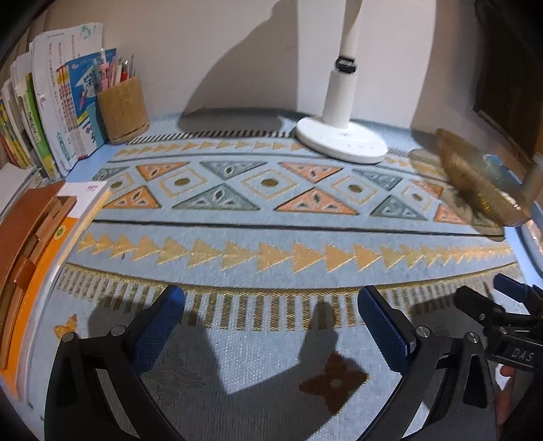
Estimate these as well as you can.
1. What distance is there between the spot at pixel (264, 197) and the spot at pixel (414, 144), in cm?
40.4 cm
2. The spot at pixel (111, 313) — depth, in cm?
11.2 cm
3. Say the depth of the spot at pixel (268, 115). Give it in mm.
368 mm
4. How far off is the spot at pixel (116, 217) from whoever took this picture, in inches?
7.0 in
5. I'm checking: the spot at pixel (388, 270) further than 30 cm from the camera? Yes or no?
No
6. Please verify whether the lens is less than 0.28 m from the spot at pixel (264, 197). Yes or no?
Yes
